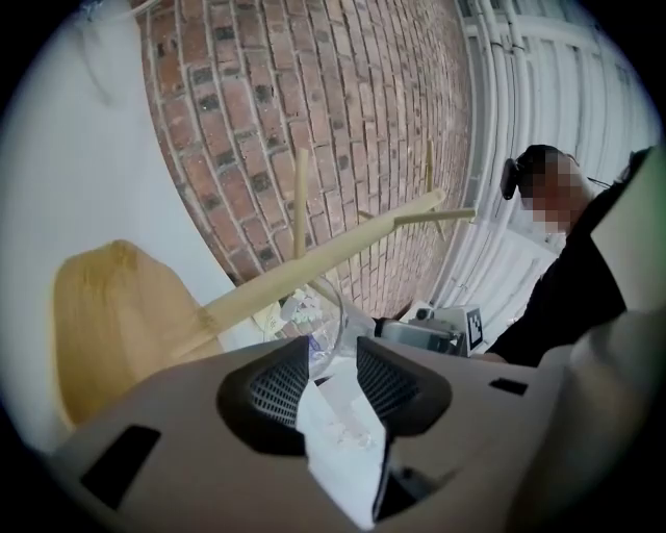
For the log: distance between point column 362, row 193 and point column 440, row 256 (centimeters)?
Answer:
146.2 cm
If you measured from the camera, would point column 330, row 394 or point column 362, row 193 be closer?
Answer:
point column 362, row 193
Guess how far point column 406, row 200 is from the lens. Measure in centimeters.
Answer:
65.5 cm
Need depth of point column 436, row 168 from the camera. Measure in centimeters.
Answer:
68.7 cm
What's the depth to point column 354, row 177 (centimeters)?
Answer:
44.5 cm
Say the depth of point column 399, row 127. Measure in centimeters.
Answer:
43.3 cm
